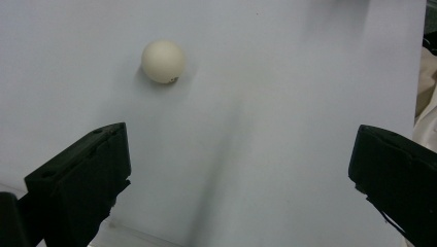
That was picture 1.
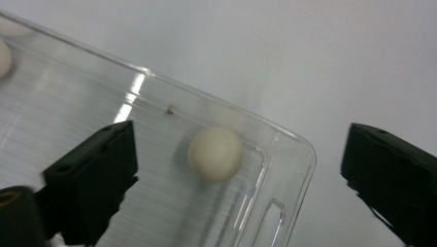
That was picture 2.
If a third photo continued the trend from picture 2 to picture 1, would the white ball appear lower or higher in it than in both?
higher
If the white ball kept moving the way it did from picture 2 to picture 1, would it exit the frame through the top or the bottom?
the top
